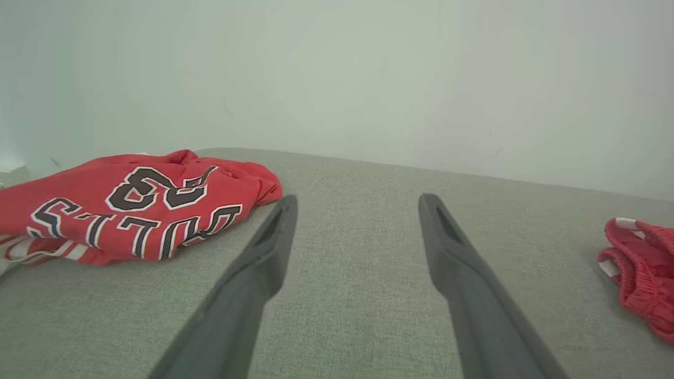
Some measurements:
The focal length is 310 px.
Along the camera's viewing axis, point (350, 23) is 0.55 m out.
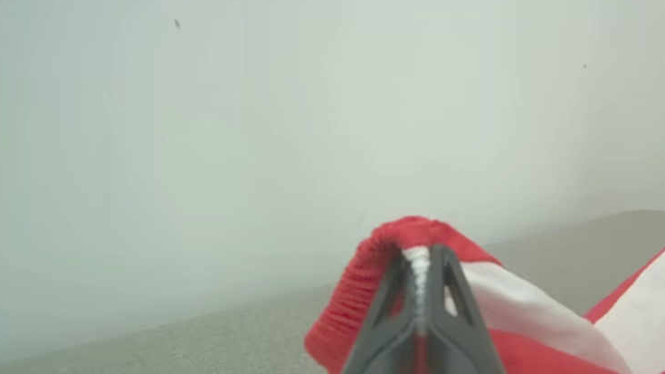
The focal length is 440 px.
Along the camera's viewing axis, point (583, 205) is 0.75 m out.
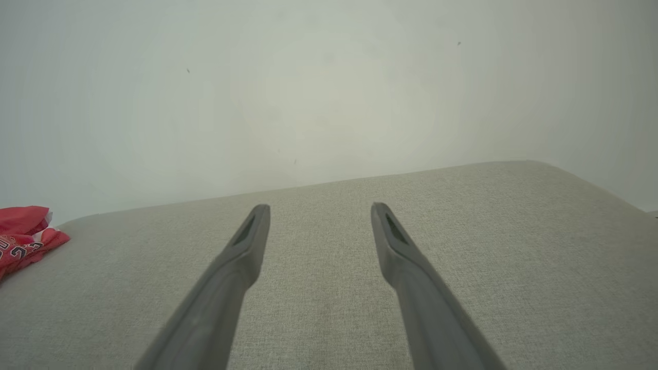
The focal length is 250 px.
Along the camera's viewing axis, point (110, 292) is 0.28 m out.
